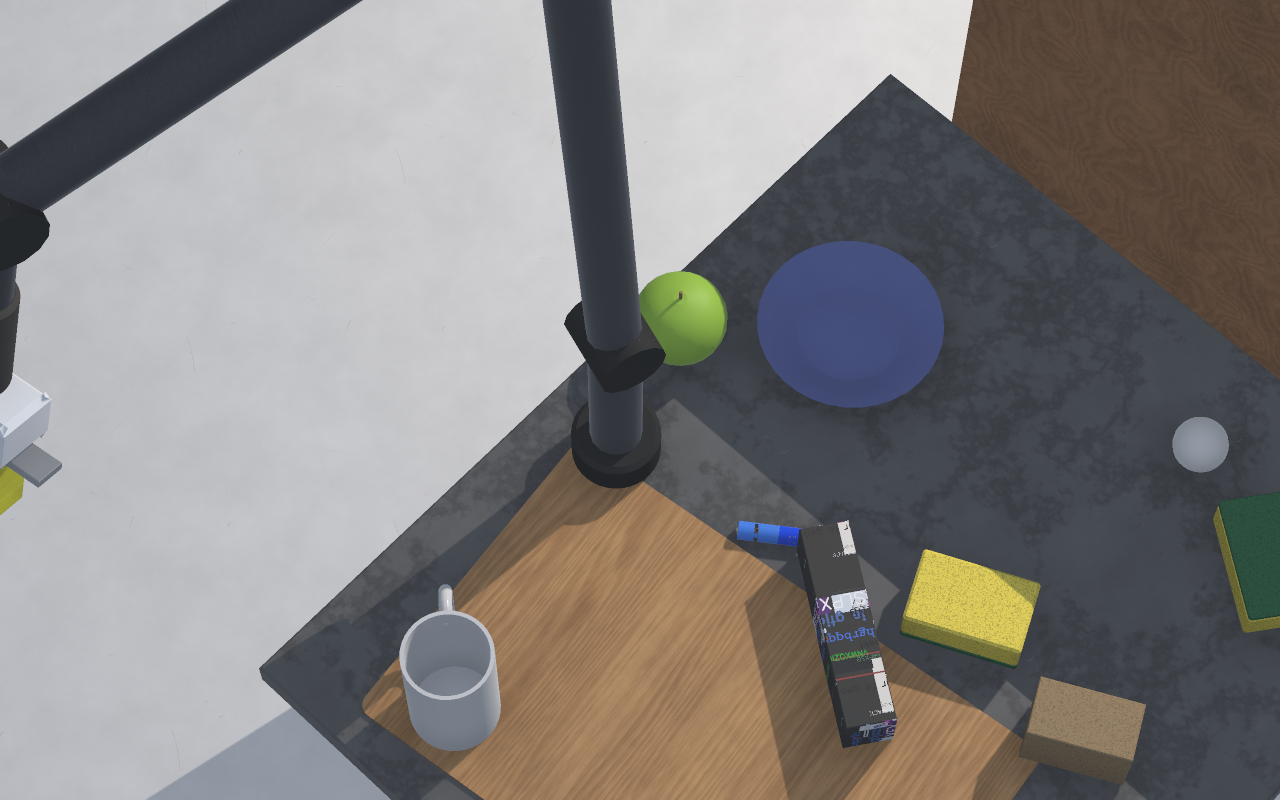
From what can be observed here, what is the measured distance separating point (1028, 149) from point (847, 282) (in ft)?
1.163

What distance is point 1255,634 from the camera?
2.391m

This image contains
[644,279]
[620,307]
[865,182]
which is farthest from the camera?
[644,279]

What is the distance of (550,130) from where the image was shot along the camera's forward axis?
10.838 ft

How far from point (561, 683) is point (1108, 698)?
0.405 meters

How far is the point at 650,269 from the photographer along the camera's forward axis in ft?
10.607

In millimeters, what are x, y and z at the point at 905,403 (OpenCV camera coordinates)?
(207, 3, 2473)

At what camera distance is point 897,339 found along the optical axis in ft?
8.179

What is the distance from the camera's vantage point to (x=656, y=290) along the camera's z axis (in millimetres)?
2445

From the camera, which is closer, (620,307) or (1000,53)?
(620,307)

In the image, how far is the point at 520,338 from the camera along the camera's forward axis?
3.199 m

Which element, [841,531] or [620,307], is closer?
[620,307]

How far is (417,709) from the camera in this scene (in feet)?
7.522

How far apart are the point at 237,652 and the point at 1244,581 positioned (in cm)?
108.5

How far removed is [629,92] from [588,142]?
1.360 metres

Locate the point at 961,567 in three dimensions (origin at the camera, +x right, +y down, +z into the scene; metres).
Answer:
(0.241, 0.126, 2.375)

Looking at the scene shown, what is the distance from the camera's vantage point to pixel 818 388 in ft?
8.080
